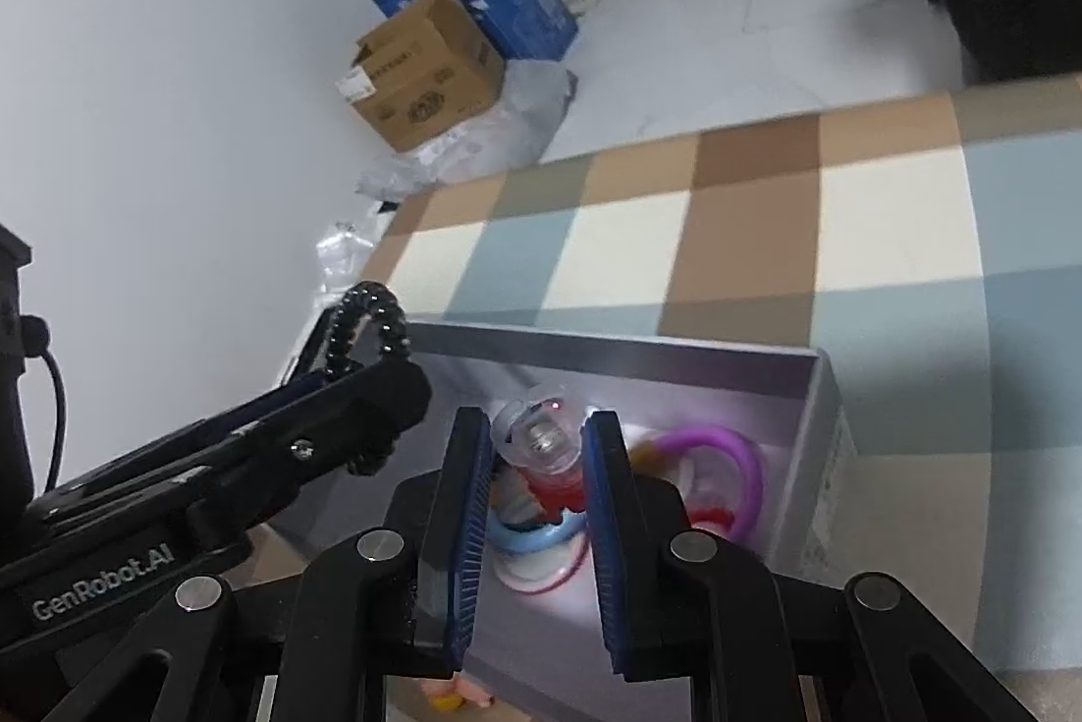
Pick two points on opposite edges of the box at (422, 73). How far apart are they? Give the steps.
Real span: about 29.5 cm
Opposite edges: (361, 116), (481, 32)
Span in pixels = sqrt((481 - 361)^2 + (116 - 32)^2) = 146 px
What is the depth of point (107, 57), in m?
0.812
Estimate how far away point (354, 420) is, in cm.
13.7
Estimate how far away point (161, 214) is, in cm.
90.7
